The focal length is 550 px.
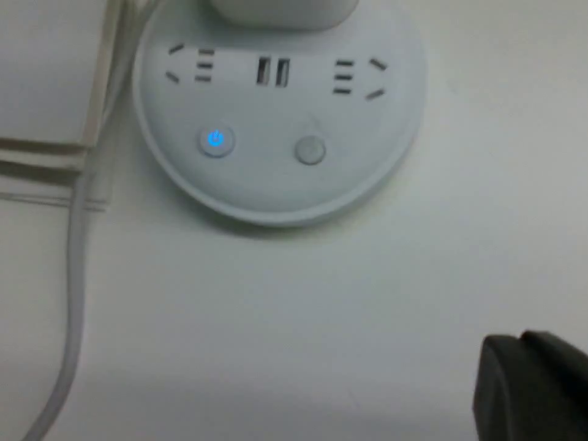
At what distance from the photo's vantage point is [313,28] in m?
0.24

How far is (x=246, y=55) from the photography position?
0.825 feet

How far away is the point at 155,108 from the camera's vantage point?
0.26m

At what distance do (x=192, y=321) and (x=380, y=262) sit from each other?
0.315 feet

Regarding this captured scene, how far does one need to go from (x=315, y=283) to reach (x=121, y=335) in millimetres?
99

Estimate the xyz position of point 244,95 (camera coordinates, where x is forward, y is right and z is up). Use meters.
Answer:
(0.249, -0.022, 0.055)

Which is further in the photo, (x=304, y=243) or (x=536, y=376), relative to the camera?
(x=304, y=243)

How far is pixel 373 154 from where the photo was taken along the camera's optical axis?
24.0cm

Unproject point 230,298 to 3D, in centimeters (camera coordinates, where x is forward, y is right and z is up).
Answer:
(27.1, -3.1, -3.8)

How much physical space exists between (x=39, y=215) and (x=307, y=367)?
0.517 feet

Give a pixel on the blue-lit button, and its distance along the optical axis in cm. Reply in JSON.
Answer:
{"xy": [215, 140], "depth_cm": 24.6}

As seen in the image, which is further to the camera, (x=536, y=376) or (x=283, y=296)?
(x=283, y=296)

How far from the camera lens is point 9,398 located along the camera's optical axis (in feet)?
0.93

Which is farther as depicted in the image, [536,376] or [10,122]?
[10,122]

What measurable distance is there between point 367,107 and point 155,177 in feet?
0.38

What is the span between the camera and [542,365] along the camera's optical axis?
0.302 feet

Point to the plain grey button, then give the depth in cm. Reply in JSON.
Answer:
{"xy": [310, 149], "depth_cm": 24.0}

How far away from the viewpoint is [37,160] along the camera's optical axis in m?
0.26

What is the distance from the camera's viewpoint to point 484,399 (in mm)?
91
